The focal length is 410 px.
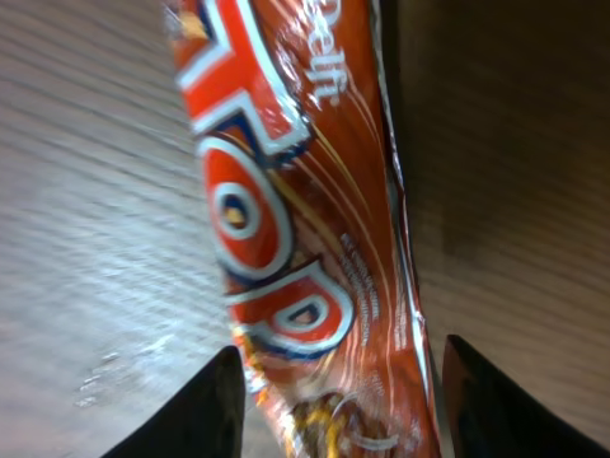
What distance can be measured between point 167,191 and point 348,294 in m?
0.053

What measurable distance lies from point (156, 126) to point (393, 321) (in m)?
0.074

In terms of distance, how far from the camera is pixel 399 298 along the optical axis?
0.099 metres

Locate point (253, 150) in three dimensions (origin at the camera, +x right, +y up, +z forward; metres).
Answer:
(-0.010, 0.016, 0.086)

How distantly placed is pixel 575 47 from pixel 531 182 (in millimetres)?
36

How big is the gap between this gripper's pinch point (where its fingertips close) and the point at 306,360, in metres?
0.008

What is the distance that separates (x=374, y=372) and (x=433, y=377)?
0.038 meters

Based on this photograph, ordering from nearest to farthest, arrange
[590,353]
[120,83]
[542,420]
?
[542,420]
[120,83]
[590,353]

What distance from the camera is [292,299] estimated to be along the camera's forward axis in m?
0.094

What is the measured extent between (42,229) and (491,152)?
11.8 cm

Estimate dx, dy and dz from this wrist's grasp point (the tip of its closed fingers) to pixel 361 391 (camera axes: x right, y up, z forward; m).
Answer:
(0.008, -0.006, 0.008)

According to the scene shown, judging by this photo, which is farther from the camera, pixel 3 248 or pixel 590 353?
pixel 590 353

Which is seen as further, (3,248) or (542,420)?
(3,248)

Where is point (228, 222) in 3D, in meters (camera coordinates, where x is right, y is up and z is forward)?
(-0.016, 0.002, 0.090)

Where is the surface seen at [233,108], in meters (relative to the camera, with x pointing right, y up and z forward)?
(-0.014, 0.024, 0.085)

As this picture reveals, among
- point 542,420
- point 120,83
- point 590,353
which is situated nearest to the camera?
point 542,420

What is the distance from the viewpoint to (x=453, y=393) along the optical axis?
0.289 ft

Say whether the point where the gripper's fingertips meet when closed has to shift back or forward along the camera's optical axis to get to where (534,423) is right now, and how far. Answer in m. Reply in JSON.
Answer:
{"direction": "back", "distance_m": 0.035}

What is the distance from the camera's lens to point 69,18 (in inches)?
3.70

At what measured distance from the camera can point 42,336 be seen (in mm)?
118

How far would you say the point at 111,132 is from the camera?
102 mm

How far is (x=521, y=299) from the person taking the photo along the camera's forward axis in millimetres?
122

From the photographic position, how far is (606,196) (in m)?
0.113

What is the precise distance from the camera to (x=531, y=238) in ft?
0.380

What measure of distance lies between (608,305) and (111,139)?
0.152 m

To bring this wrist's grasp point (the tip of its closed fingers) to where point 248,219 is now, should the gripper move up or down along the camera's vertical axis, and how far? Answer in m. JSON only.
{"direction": "up", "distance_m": 0.036}
